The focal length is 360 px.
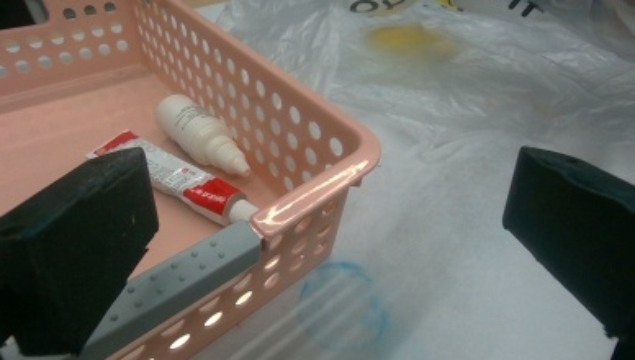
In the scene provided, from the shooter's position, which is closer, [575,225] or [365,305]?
[575,225]

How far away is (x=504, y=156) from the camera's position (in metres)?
0.276

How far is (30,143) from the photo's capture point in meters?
0.241

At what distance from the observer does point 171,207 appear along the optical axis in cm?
21.3

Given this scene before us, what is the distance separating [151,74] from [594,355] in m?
0.363

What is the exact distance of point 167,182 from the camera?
208 mm

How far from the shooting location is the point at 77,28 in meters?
0.279

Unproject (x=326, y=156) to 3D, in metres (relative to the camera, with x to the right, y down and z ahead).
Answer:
(0.004, -0.011, 0.169)

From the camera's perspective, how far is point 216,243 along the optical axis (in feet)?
0.338

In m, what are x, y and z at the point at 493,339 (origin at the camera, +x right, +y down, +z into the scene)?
(0.086, 0.079, 0.174)

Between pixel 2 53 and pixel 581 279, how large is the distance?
36.0 cm

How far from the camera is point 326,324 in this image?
0.173 metres

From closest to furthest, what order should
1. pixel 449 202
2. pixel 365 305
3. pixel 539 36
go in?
1. pixel 365 305
2. pixel 449 202
3. pixel 539 36

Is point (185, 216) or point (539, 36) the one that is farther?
point (539, 36)

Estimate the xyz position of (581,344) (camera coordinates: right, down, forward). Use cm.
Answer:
(13.1, 8.2, 17.6)

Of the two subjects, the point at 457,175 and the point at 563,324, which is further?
the point at 457,175

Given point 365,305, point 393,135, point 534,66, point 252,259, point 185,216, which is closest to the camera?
point 252,259

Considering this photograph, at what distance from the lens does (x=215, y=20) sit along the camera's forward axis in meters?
0.412

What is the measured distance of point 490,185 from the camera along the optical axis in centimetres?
25.2

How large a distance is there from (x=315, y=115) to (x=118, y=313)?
4.38 inches

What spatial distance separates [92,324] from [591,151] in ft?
1.147

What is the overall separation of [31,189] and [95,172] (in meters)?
0.194

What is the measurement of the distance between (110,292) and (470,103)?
329 mm
